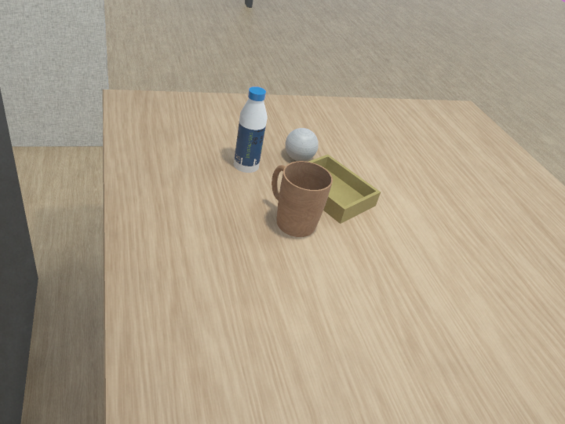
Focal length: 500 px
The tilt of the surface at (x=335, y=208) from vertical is 1°.
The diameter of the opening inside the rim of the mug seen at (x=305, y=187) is 7.6cm.
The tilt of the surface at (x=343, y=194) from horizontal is 0°.
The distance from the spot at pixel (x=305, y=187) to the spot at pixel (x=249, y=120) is 15.7cm.
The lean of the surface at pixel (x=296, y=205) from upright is 2°.
